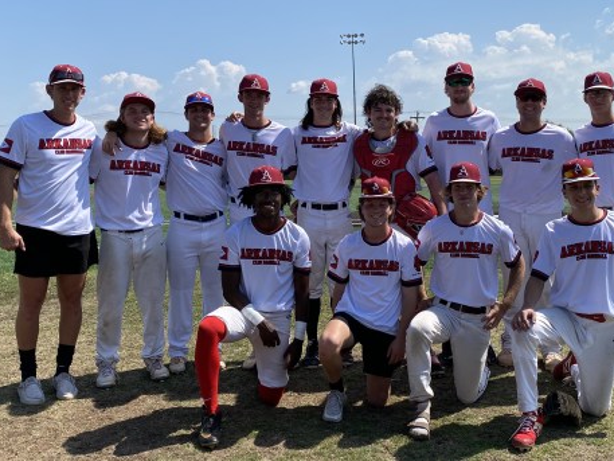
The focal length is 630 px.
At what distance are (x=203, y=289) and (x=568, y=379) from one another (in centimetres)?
303

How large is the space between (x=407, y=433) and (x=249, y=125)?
2.87m

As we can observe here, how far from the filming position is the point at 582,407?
4.15m

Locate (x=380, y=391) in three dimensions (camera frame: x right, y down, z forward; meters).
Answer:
(0.52, 1.14, 4.46)

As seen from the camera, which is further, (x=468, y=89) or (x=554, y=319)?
(x=468, y=89)

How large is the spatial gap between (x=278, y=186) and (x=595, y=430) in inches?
104

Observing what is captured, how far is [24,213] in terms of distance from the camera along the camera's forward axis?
4674 millimetres

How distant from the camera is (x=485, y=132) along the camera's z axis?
527cm

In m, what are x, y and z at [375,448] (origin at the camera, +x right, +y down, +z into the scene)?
(0.41, 1.31, 3.80)

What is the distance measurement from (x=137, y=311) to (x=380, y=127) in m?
3.72

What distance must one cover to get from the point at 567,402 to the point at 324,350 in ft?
5.19

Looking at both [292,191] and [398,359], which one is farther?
[292,191]

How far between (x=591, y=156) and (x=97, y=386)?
4.31m

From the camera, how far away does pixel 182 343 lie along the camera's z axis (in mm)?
5384

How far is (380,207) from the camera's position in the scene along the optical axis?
4.36m

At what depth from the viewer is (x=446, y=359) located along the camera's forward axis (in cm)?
543

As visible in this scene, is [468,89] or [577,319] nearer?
[577,319]

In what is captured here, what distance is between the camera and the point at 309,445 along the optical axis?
3885 mm

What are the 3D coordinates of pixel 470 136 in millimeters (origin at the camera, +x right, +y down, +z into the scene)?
(1375, -789, 5246)

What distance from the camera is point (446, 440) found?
387cm

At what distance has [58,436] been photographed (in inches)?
163
